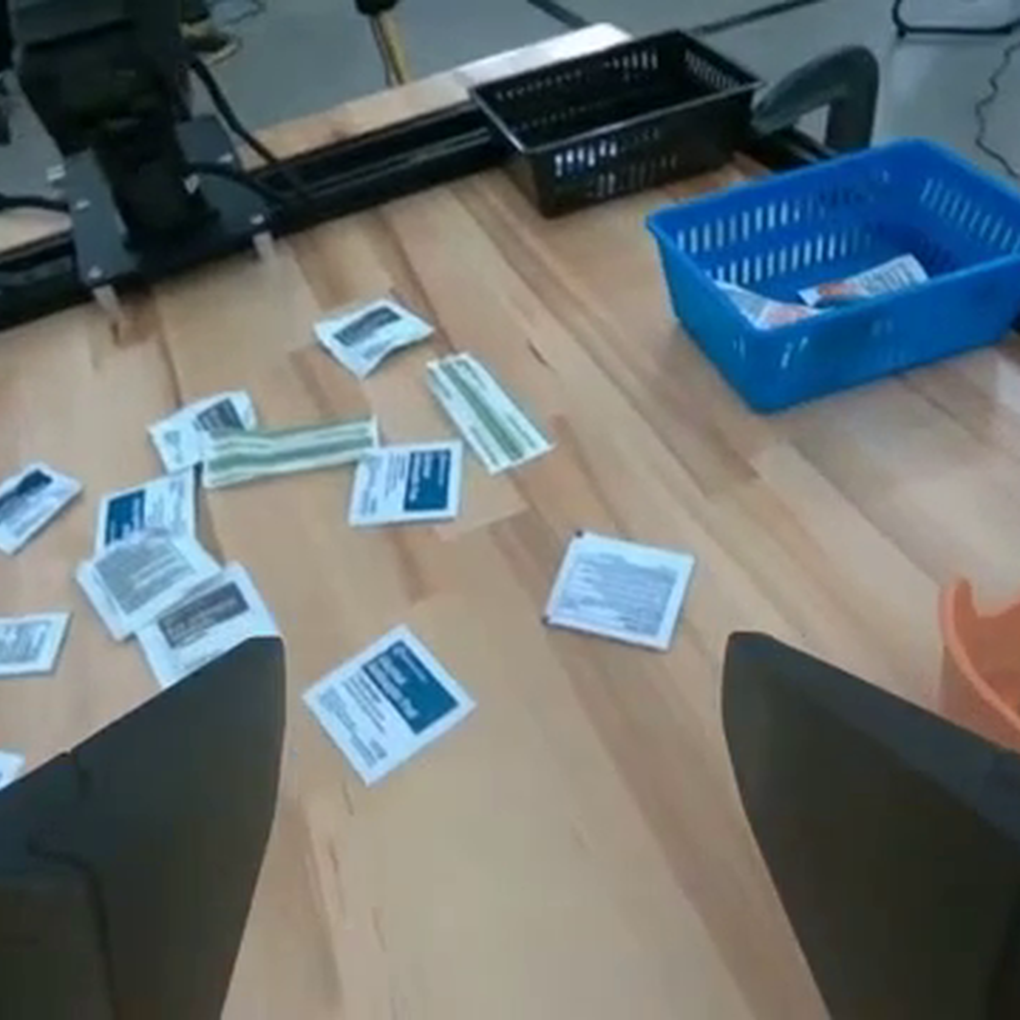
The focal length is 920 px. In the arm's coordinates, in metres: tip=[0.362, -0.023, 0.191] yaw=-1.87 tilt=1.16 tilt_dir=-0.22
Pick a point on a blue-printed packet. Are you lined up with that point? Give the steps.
Blue-printed packet: at (389, 704)
Where the gripper would land if lowered vertically: below the picture
Error right in the picture ≈ -0.061 m
Error up in the picture ≈ 0.133 m
Picture right, in the arm's axes = (cos(yaw), sin(yaw)) = (cos(-1.87), sin(-1.87)) = (-0.295, -0.956)
Picture up, in the arm's axes = (-sin(yaw), cos(yaw)) = (0.956, -0.295)
Move = error right × picture right + error up × picture up = -0.061 × (-0.295, -0.956) + 0.133 × (0.956, -0.295) = (0.145, 0.019) m
Target = tip + move = (0.362, -0.023) + (0.145, 0.019) = (0.507, -0.004) m
Distance to move = √(0.145² + 0.019²) = 0.146 m
Lined up (within 0.02 m)? 0.146 ≥ 0.02, so no
